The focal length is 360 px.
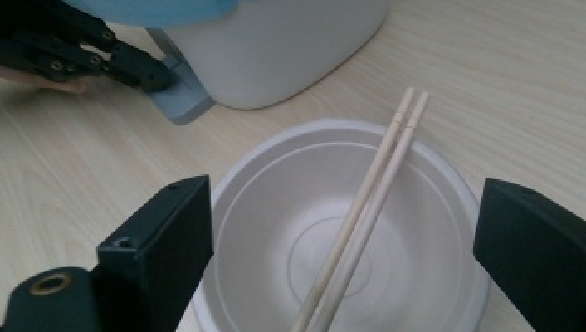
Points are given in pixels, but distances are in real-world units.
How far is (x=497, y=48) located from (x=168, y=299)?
10.90 inches

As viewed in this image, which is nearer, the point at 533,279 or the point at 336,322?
the point at 533,279

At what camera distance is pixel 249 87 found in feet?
0.800

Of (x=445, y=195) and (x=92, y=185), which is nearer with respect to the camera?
(x=445, y=195)

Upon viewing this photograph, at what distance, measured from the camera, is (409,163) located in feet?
0.589

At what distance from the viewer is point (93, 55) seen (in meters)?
0.253

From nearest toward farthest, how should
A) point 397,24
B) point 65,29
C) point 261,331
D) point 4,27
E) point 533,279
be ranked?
point 533,279, point 261,331, point 4,27, point 65,29, point 397,24

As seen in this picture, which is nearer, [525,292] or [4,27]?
[525,292]

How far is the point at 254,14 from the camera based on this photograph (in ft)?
0.646

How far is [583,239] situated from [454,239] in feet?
0.329

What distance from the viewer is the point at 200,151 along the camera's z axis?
0.843 feet

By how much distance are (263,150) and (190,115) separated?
0.103m

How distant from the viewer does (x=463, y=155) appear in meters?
0.217

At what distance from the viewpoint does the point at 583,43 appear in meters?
0.245

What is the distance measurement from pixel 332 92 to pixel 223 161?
0.306ft

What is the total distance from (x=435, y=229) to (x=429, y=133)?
0.079 meters

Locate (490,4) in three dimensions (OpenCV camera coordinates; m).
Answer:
(0.159, -0.130, 0.282)

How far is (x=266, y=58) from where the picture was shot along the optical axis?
226 mm

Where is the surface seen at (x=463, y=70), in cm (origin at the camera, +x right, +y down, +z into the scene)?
(12.2, -6.8, 25.2)

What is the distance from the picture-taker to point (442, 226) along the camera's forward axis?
0.555 feet

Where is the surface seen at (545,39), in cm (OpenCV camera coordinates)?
(18.3, -9.2, 25.3)

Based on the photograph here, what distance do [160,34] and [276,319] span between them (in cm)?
22.0

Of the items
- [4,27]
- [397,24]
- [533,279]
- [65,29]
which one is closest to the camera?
[533,279]
